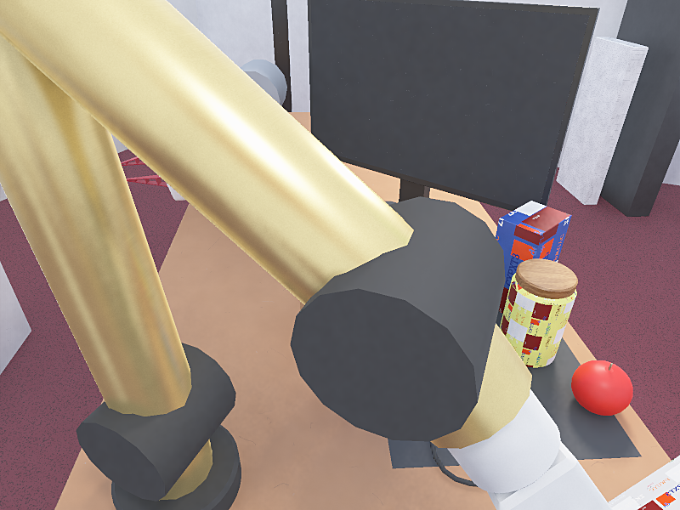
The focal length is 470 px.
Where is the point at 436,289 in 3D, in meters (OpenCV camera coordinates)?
(0.044, 0.016, 0.215)

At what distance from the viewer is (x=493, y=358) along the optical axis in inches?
9.67

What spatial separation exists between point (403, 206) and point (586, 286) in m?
2.005

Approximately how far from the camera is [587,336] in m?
1.744

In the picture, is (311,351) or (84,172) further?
(84,172)

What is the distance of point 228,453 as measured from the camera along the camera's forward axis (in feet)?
1.629

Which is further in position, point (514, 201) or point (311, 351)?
point (514, 201)

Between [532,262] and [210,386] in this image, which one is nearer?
[210,386]

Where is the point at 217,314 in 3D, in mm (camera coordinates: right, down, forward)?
(-195, 94, 745)

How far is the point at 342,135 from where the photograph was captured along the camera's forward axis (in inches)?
38.09

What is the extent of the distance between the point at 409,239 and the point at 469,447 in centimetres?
12.0

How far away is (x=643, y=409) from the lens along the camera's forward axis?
4.797 feet

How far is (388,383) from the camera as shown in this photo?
9.08 inches

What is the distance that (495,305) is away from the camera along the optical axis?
0.843 ft

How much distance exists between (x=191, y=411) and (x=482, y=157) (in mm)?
617

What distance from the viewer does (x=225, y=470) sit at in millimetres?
480

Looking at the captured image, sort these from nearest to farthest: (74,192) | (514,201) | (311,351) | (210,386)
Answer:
1. (311,351)
2. (74,192)
3. (210,386)
4. (514,201)

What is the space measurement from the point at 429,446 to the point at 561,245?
381 mm

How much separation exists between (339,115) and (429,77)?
0.217 meters

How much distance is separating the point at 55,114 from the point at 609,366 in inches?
23.95

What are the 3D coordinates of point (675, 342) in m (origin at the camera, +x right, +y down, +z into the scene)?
(1.231, 0.320, 1.720)

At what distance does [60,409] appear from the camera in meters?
1.447

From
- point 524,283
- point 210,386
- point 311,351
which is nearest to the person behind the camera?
point 311,351
